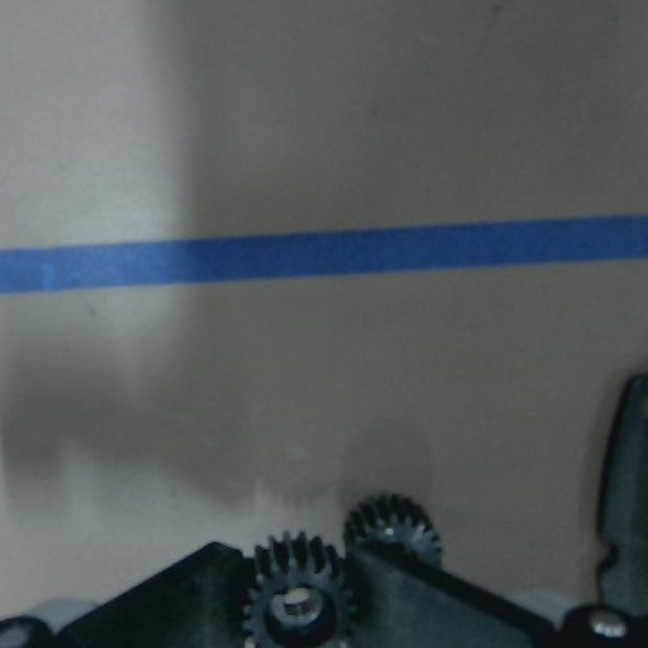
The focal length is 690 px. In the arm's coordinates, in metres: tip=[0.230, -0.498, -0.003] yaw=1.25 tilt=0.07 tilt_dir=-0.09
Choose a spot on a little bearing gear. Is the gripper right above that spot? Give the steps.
Little bearing gear: pixel (299, 606)
Going straight down, the gripper lands at: (286, 540)
Error right in the image ~ 0.000 m
Error up in the image ~ 0.000 m
Image right, in the arm's axes = (cos(yaw), sin(yaw)) = (cos(1.25), sin(1.25)) = (0.315, 0.949)
Image up, in the arm's axes = (-sin(yaw), cos(yaw)) = (-0.949, 0.315)
Move = error right * image right + error up * image up = 0.000 * (0.315, 0.949) + 0.000 * (-0.949, 0.315) = (0.000, 0.000) m
New position = tip + move = (0.230, -0.498) + (0.000, 0.000) = (0.230, -0.498) m
Length of the move = sqrt(0.000**2 + 0.000**2) = 0.000 m
Lined up (within 0.02 m)? 0.000 < 0.02, so yes
